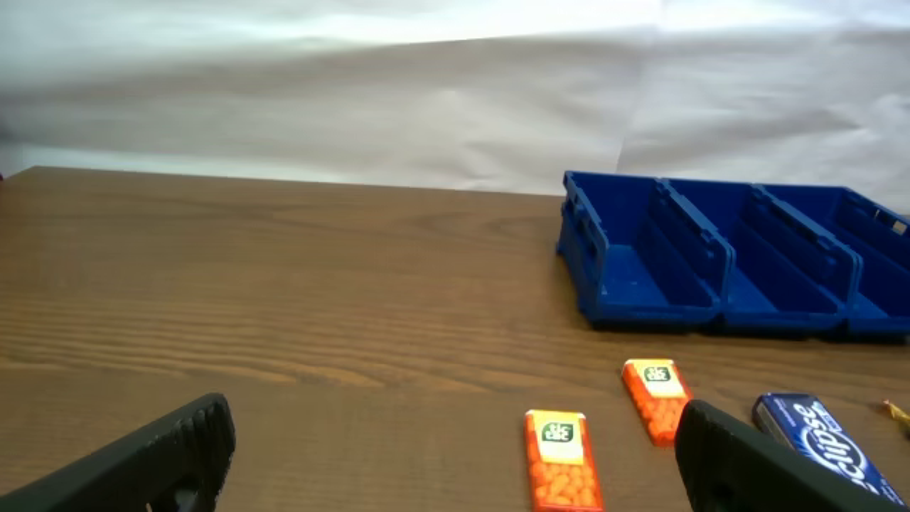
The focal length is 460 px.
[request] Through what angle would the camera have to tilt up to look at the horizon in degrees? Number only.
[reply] 31
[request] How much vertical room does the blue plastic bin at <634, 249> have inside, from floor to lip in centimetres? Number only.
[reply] 8.3
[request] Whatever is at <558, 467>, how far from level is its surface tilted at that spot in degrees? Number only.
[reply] 4
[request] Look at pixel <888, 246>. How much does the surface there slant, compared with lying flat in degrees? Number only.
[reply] 85
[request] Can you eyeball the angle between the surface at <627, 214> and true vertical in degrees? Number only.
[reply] 1
